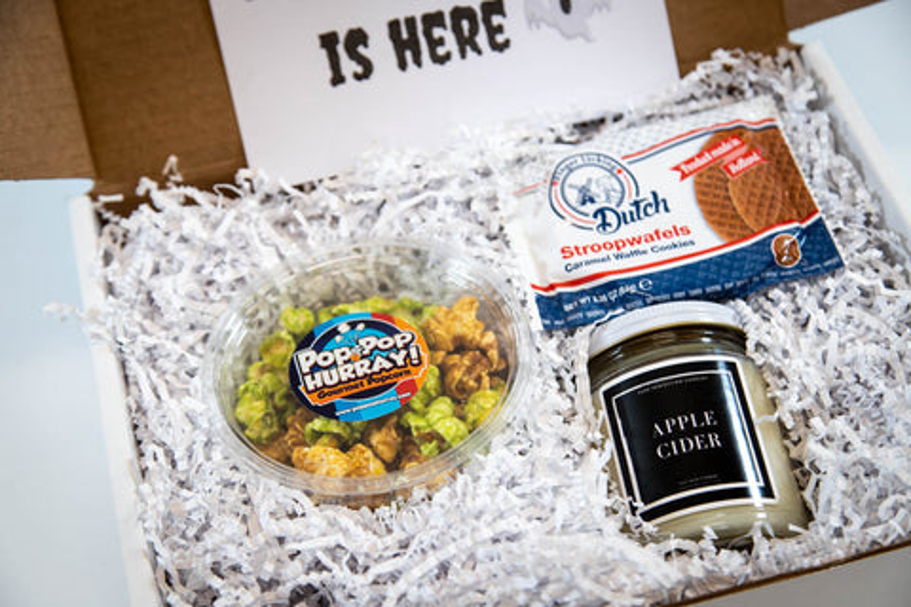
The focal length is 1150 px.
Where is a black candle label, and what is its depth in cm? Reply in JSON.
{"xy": [686, 437], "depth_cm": 40.3}
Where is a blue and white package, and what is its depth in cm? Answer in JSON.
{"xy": [670, 217], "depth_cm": 46.1}
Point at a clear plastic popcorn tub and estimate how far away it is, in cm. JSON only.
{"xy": [367, 368], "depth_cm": 43.4}
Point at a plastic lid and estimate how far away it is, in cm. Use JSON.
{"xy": [659, 321], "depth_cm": 41.7}
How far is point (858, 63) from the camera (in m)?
0.542
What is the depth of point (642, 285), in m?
0.452
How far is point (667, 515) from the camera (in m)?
0.402
